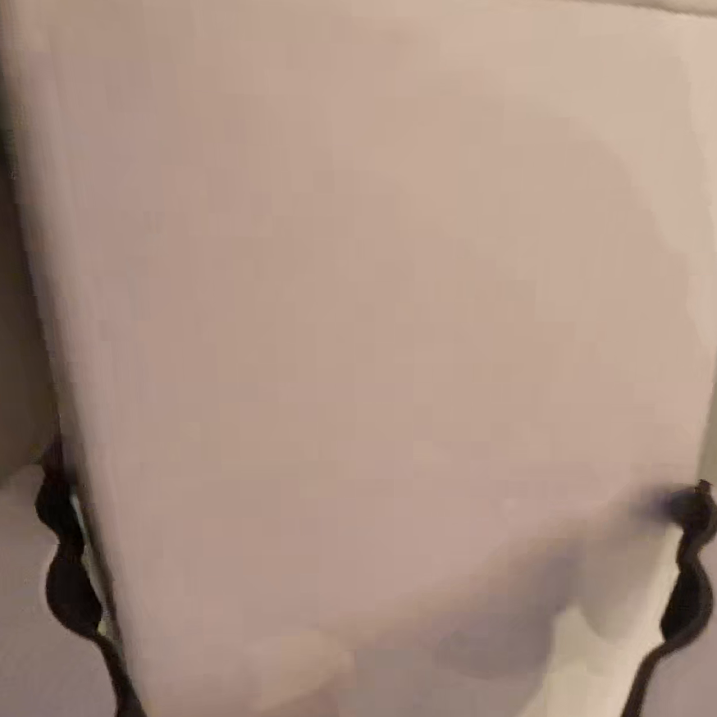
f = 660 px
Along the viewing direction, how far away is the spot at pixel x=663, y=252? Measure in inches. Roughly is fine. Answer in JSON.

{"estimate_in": 4}

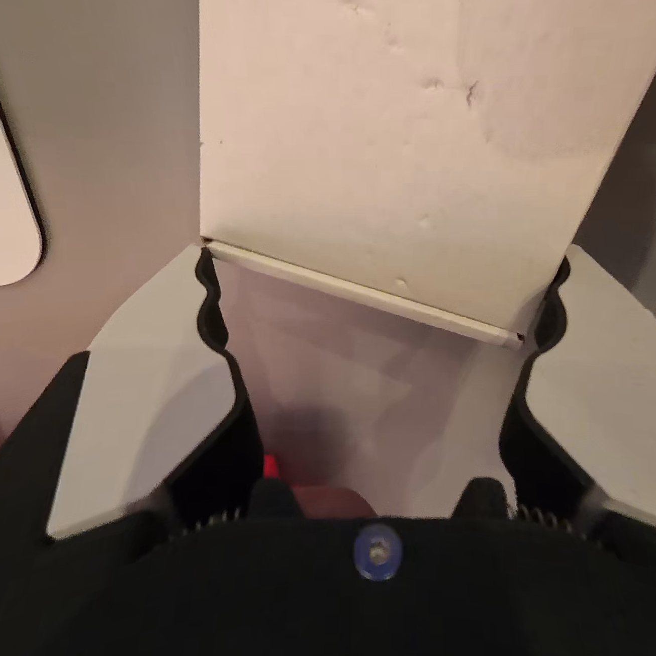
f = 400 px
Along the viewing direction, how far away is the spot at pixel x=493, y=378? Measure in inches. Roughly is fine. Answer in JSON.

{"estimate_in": 9}

